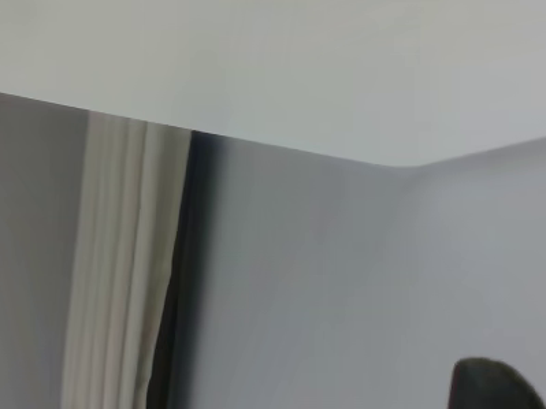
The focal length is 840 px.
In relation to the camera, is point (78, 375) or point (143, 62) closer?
point (143, 62)

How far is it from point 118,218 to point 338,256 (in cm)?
45.6

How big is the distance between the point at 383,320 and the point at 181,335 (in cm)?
52.5

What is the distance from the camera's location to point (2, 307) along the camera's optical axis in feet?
4.421

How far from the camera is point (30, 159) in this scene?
1.397 meters

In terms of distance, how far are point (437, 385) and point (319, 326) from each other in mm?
201

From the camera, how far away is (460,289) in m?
0.626

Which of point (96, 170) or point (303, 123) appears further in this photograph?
point (96, 170)

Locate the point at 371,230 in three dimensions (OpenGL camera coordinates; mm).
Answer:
(88, -24, -758)

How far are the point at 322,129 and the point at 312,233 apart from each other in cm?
27.3

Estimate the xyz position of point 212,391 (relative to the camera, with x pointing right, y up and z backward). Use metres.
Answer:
(-0.075, -0.235, -1.039)

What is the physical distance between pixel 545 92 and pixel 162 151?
0.741 meters

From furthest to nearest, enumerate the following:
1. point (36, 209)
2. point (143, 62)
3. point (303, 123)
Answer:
point (36, 209) → point (303, 123) → point (143, 62)

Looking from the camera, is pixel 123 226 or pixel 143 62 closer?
pixel 143 62

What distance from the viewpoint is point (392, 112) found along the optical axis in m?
0.554

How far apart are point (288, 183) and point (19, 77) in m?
0.442

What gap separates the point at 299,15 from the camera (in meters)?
0.411

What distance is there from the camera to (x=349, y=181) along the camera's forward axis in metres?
0.810

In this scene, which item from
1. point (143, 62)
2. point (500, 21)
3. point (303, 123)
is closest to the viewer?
point (500, 21)

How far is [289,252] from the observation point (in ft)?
2.974

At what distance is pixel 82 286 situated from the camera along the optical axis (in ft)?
3.907

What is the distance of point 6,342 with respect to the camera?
134.0 centimetres

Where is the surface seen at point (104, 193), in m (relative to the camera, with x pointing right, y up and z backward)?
(-0.239, 0.016, -1.180)
